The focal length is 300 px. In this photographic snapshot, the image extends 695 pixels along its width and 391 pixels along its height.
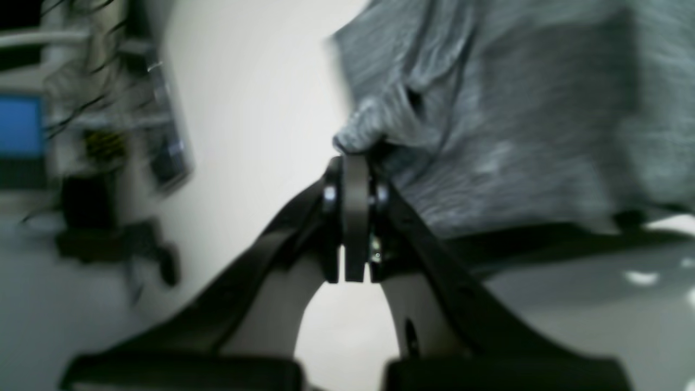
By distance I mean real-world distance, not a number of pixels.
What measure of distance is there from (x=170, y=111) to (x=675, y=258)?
61.6 cm

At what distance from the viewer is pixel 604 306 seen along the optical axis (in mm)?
127

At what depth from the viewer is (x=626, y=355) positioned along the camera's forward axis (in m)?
0.12

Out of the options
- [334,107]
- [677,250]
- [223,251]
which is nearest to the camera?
[677,250]

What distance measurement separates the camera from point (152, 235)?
743mm

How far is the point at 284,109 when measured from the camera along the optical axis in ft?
0.91

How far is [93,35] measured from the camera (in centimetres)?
83.0

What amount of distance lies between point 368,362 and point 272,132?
0.23 meters

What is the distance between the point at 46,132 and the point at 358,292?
102.2 centimetres

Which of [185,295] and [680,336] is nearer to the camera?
[680,336]

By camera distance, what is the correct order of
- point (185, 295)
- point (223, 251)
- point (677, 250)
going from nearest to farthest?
point (677, 250), point (223, 251), point (185, 295)

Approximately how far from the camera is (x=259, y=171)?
1.085ft

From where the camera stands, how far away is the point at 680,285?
4.27 inches

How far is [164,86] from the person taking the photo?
509 millimetres

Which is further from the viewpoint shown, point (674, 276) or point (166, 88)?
point (166, 88)

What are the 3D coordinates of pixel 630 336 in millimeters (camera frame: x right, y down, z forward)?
(116, 58, 121)

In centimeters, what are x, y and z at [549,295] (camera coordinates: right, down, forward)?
(9.4, 4.6, 14.1)

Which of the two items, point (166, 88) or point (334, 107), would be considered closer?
point (334, 107)

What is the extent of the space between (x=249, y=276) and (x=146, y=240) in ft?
2.68

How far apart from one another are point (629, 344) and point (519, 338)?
11.6 cm

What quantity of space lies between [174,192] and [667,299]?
2.220 ft

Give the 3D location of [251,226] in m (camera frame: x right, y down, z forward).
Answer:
(-0.128, 0.035, 0.369)

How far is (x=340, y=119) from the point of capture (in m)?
0.23
